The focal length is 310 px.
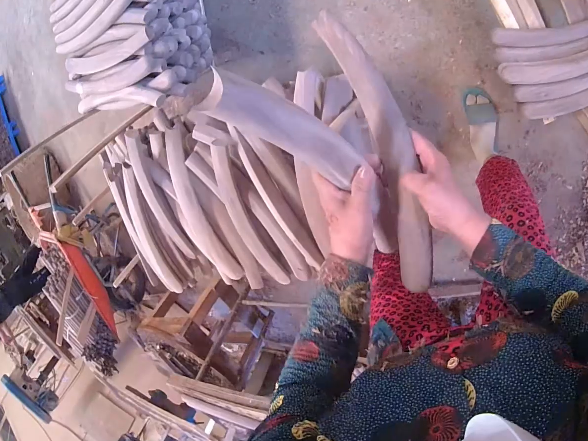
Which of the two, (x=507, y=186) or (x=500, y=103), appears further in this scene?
(x=500, y=103)

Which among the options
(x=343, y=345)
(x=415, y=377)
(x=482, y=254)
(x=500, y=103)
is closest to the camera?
(x=415, y=377)

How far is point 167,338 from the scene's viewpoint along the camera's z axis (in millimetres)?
1327

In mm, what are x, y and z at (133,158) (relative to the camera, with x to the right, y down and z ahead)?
(-381, -139, 634)

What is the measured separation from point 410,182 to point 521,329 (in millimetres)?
203

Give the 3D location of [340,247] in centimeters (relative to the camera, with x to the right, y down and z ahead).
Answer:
(5.5, 3.2, 36.0)

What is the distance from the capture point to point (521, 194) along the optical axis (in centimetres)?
50.0

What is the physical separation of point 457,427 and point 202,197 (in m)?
0.684

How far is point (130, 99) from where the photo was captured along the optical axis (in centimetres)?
71.6

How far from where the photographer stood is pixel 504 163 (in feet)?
2.117

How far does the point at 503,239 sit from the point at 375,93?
0.241 m

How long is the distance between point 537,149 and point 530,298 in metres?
0.850

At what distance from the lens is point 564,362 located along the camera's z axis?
0.473 feet

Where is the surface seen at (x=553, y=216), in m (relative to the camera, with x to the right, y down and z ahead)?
(1.024, -0.005, 0.891)

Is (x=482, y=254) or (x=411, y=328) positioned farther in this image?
(x=411, y=328)

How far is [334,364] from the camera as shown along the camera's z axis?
34.6 cm

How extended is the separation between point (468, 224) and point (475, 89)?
0.698 metres

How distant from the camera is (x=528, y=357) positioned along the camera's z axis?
0.173 metres

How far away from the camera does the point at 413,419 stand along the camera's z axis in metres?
0.185

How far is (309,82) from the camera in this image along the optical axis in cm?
55.5

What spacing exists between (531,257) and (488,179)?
0.458 meters

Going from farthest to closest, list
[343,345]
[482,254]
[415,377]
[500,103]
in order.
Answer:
1. [500,103]
2. [343,345]
3. [482,254]
4. [415,377]
